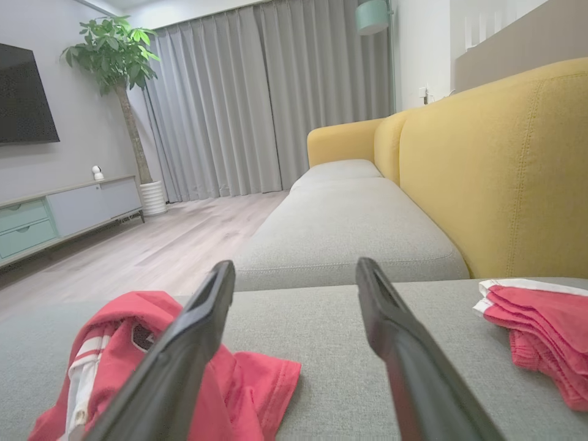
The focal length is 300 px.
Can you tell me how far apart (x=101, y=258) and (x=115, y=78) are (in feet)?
6.81

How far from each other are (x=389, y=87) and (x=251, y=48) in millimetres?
1643

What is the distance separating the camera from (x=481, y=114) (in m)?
0.64

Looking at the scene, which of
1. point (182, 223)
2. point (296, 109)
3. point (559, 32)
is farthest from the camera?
point (296, 109)

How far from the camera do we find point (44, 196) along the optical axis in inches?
82.65

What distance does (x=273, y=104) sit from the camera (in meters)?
3.77

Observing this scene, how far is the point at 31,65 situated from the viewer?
237.8 cm

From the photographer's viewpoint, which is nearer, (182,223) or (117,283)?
(117,283)

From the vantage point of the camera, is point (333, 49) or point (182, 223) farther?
point (333, 49)

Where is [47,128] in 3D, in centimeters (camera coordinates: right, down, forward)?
(-203.7, -75.8, 247.7)

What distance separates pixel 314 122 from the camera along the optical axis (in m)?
3.75

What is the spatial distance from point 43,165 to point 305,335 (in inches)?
121.81

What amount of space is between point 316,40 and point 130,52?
1.97m

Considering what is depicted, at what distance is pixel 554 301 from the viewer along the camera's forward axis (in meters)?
0.30

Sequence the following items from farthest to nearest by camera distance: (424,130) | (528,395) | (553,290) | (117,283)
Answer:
(117,283) → (424,130) → (553,290) → (528,395)

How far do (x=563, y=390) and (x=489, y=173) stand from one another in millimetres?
449

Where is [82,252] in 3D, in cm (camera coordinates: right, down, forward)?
(-168.8, 25.1, 234.8)

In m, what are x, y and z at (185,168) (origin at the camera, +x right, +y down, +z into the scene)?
(-1.470, -0.706, 4.144)

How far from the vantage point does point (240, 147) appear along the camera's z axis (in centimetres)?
395.6

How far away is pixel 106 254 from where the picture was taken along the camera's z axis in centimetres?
219.0

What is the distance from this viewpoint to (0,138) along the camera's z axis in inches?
82.35

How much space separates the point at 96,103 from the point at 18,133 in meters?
1.07

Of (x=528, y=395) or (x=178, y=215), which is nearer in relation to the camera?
(x=528, y=395)
